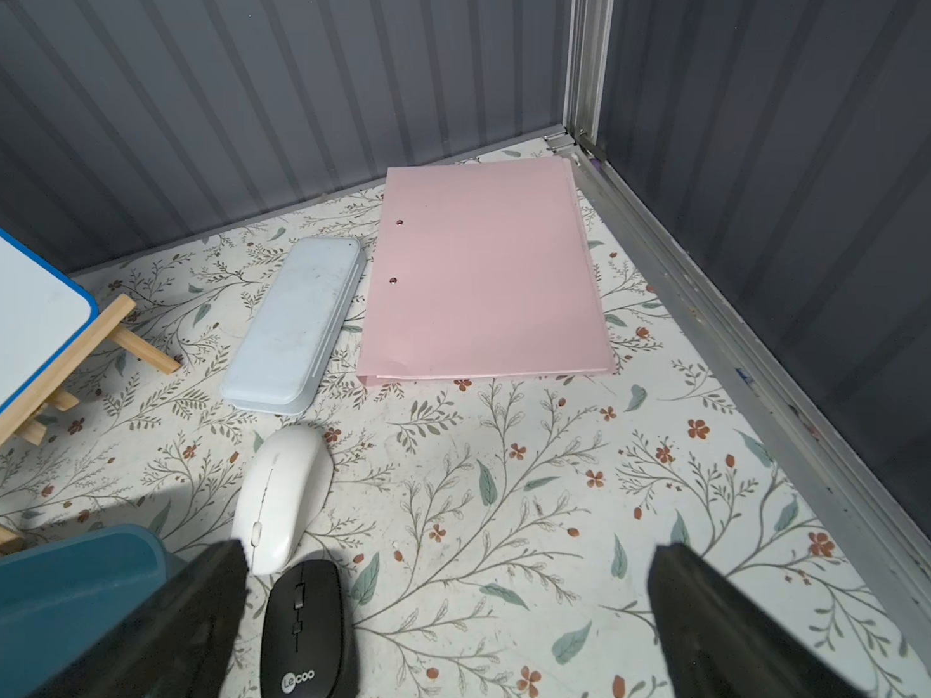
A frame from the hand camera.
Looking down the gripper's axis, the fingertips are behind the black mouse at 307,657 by 9 cm.
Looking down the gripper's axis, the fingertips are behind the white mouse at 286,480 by 19 cm.
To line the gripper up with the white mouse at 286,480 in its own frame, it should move 13 cm left and 17 cm down.
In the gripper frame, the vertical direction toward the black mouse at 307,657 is down.
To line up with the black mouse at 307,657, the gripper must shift left.
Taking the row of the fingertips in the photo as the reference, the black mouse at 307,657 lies below it.
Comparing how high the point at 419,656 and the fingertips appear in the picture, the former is lower.
